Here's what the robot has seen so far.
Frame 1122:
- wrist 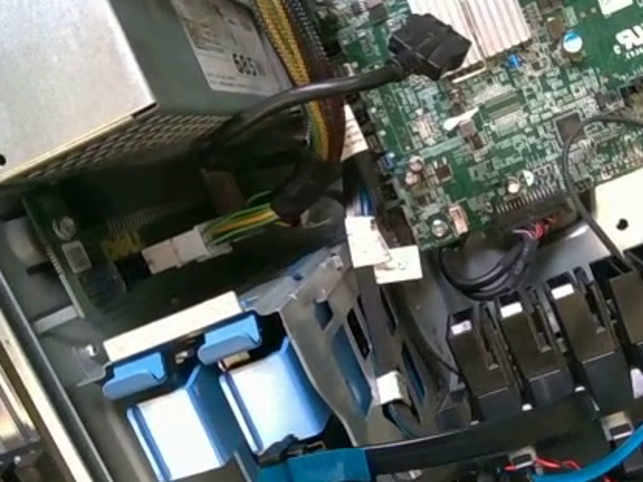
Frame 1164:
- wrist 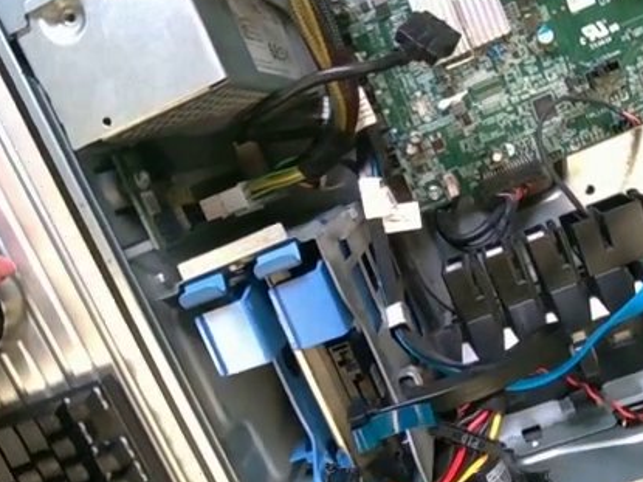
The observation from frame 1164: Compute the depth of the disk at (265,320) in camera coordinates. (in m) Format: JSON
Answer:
{"estimate_m": 0.241}
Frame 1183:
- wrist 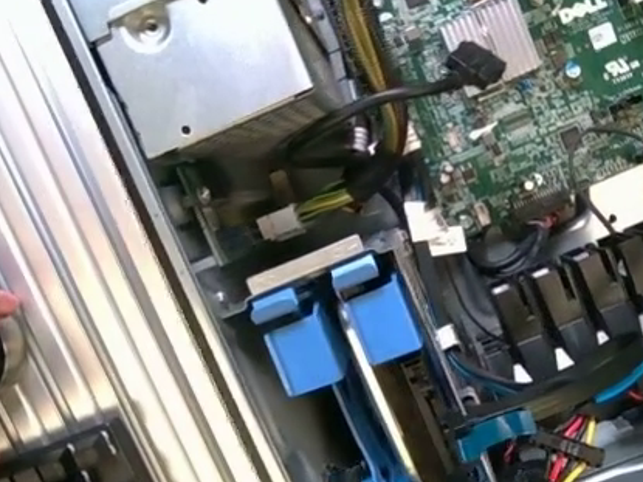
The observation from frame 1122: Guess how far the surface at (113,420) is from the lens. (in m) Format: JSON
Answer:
{"estimate_m": 0.196}
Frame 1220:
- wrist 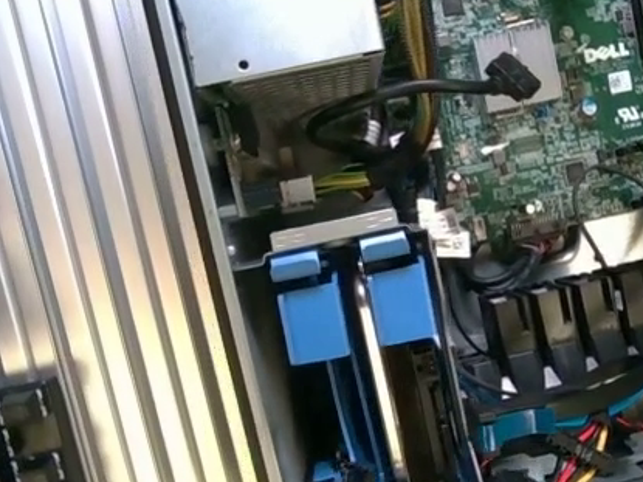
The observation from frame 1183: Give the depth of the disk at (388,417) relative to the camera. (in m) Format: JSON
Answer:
{"estimate_m": 0.231}
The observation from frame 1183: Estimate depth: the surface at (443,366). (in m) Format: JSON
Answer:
{"estimate_m": 0.229}
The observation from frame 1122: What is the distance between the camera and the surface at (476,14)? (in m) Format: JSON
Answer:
{"estimate_m": 0.261}
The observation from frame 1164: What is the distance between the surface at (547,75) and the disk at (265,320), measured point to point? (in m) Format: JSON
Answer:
{"estimate_m": 0.204}
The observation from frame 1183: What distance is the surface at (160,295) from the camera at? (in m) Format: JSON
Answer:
{"estimate_m": 0.402}
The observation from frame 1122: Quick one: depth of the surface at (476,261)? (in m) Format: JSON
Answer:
{"estimate_m": 0.299}
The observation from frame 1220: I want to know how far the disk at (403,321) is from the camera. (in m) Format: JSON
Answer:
{"estimate_m": 0.214}
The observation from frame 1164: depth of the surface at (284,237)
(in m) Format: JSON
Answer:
{"estimate_m": 0.224}
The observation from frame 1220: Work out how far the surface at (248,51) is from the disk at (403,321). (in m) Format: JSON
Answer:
{"estimate_m": 0.104}
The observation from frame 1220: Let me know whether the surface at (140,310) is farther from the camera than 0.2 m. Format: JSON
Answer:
{"estimate": true}
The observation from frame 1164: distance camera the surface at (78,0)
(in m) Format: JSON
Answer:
{"estimate_m": 0.214}
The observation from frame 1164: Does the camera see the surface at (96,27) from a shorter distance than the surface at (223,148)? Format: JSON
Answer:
{"estimate": true}
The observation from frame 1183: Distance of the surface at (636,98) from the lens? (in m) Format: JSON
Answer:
{"estimate_m": 0.318}
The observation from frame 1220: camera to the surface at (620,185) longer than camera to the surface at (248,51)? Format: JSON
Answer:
{"estimate": true}
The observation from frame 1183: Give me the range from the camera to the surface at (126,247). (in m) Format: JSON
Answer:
{"estimate_m": 0.403}
